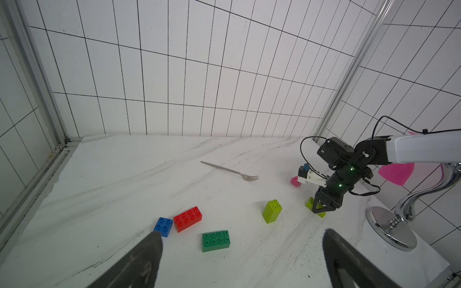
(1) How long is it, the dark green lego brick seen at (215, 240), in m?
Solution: About 0.063 m, I think.
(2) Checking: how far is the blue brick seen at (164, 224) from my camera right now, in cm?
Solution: Roughly 37.3 cm.
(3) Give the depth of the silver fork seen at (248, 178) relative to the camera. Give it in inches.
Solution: About 22.6 in.
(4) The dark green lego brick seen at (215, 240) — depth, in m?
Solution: Depth: 0.370 m.
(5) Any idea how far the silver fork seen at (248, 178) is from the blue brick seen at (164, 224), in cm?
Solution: Looks like 29.7 cm.
